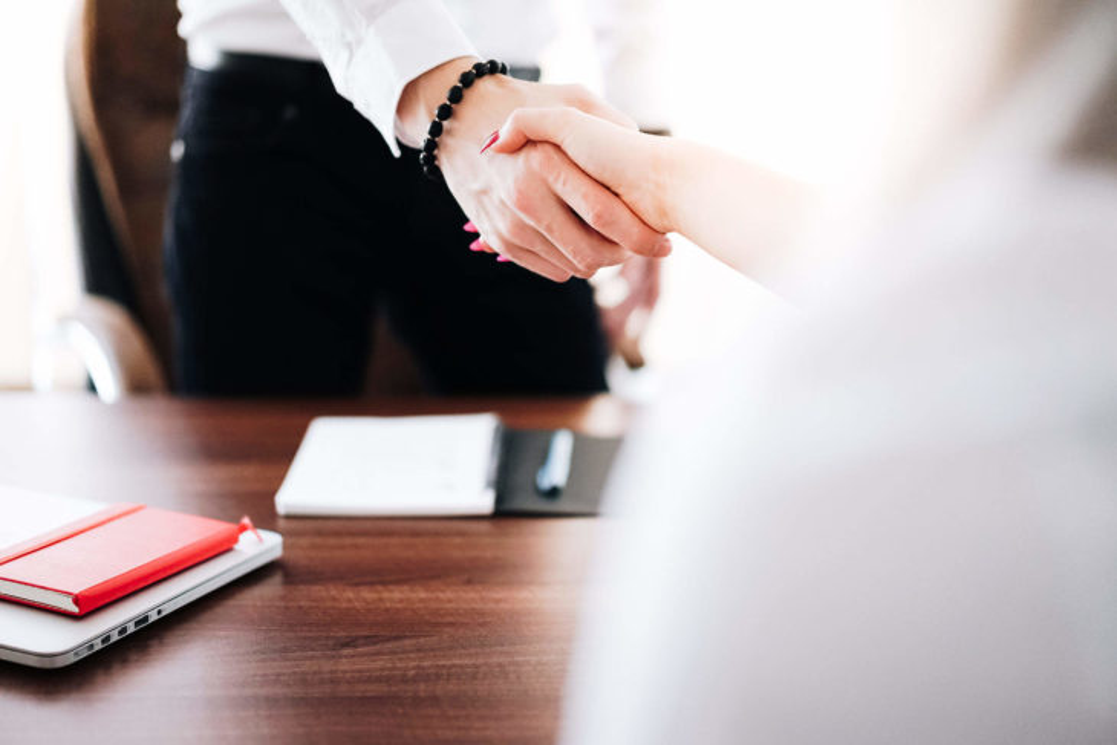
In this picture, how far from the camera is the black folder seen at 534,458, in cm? 114.5 cm
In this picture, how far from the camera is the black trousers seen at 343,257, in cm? 132.5 cm
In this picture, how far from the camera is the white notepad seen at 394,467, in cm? 112.4 cm
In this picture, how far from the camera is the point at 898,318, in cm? 72.1 cm
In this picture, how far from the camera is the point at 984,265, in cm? 70.8 cm
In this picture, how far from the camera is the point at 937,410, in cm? 71.6 cm
